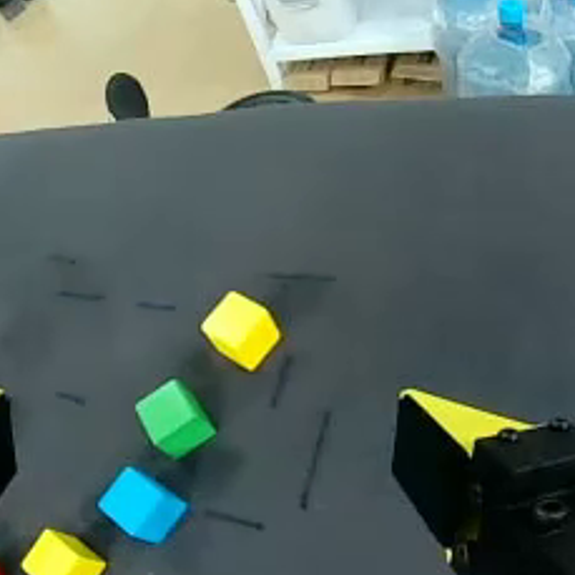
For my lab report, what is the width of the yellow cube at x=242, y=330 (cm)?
Measured across, the yellow cube at x=242, y=330 comes to 4.2 centimeters.
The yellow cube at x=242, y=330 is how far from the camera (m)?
From where the picture was taken, the yellow cube at x=242, y=330 is about 0.298 meters away.
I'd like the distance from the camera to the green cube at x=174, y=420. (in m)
Looking through the camera, the green cube at x=174, y=420 is about 0.274 meters away.
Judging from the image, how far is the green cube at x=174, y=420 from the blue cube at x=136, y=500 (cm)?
Between the green cube at x=174, y=420 and the blue cube at x=136, y=500, the distance is 5.0 centimeters.
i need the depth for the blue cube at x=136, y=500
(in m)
The estimated depth of the blue cube at x=136, y=500 from the camera is 0.246 meters.
